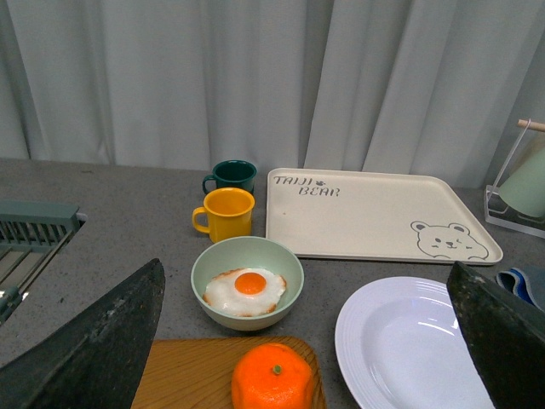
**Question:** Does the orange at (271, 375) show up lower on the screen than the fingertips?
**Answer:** Yes.

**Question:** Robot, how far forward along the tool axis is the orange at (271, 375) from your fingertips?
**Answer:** 10.0cm.

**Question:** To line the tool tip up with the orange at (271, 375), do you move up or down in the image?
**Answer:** Down.

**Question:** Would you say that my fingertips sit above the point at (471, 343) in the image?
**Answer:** Yes.

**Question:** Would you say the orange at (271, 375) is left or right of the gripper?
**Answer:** Left.

